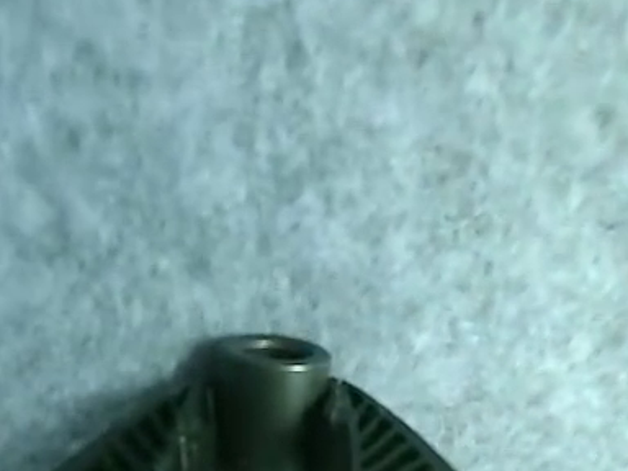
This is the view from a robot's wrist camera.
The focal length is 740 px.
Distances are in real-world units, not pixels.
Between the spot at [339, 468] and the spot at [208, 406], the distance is 1 inch.
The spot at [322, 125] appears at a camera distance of 5 inches.
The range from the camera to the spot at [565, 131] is 5 inches.
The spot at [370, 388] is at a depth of 5 inches.
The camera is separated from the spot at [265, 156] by 5 inches.
